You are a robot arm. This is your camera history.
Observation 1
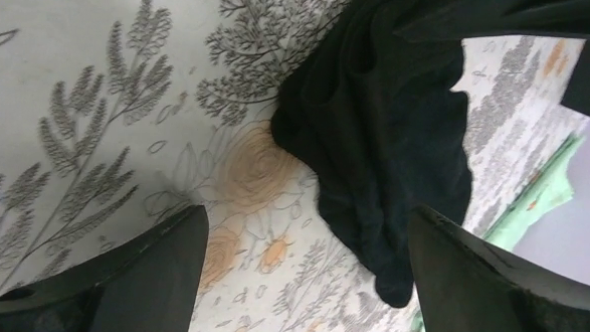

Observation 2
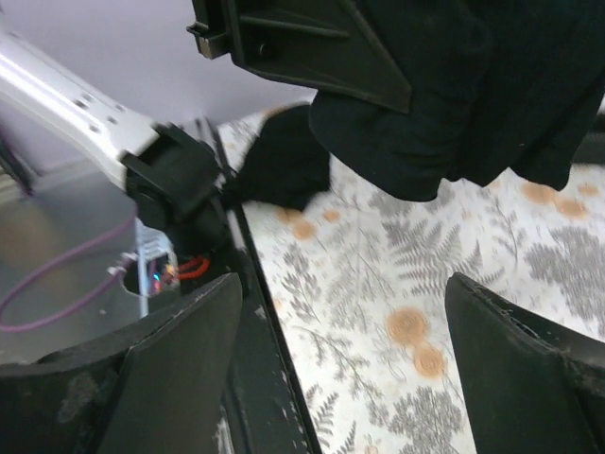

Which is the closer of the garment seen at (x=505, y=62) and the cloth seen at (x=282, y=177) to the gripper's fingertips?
the garment
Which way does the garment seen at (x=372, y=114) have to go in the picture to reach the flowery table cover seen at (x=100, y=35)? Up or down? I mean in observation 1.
up
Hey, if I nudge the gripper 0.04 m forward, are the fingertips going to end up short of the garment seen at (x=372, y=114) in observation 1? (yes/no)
no
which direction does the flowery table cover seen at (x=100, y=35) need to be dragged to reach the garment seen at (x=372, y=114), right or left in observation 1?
right
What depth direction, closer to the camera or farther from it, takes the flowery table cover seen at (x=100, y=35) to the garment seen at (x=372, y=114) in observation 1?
farther
